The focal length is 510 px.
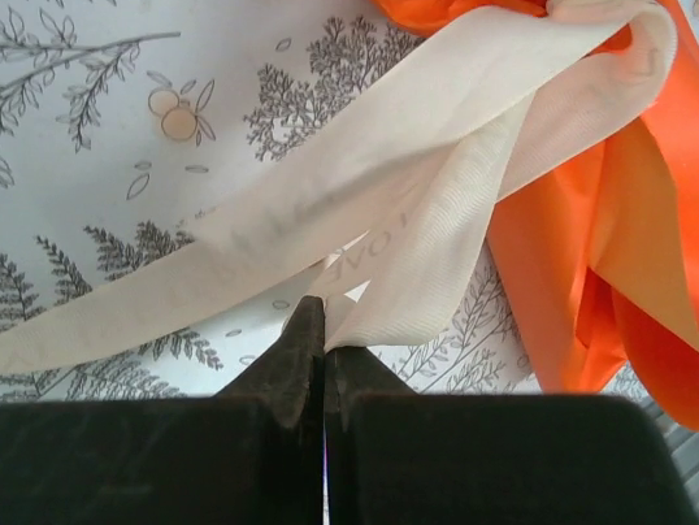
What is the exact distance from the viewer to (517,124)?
0.126 m

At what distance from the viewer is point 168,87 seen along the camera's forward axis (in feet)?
0.470

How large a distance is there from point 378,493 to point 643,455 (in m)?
0.016

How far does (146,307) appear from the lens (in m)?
0.153

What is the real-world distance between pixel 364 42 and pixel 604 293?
4.71 inches

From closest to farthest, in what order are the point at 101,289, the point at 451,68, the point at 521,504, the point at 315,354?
1. the point at 521,504
2. the point at 315,354
3. the point at 451,68
4. the point at 101,289

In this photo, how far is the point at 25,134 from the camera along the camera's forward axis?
13.0 centimetres

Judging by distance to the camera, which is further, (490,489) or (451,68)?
(451,68)

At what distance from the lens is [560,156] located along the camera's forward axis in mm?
135

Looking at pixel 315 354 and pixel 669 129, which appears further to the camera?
pixel 669 129

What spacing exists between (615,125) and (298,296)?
0.107 m

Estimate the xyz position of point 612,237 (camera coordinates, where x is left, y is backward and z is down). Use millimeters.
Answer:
(-81, -160, -8)

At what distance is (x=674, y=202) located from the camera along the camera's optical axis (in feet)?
0.476

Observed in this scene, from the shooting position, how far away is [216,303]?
0.162 m

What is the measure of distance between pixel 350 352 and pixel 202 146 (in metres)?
0.085

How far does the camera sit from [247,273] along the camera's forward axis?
6.39 inches

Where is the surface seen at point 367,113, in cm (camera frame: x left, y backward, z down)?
(-0.4, -13.0, -3.8)

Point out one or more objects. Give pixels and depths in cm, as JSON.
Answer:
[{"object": "paper", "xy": [585, 233], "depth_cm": 16.4}]
